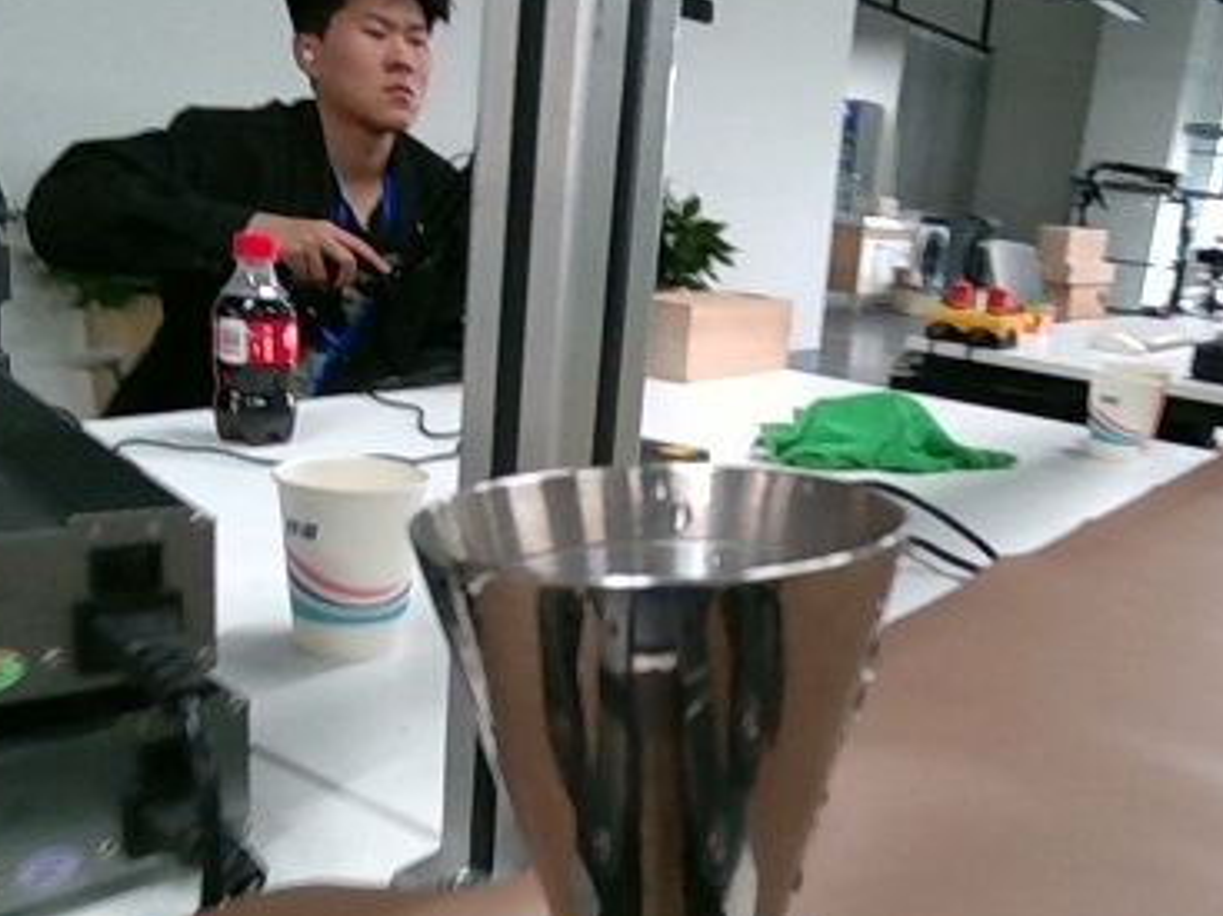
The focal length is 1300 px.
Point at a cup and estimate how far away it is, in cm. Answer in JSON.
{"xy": [344, 504], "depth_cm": 56.9}
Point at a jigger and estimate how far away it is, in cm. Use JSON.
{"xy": [658, 624], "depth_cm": 10.2}
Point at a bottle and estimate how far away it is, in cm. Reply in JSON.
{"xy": [251, 321], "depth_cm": 96.4}
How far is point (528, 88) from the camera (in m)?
0.338
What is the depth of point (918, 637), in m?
0.688
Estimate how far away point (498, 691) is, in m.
0.111
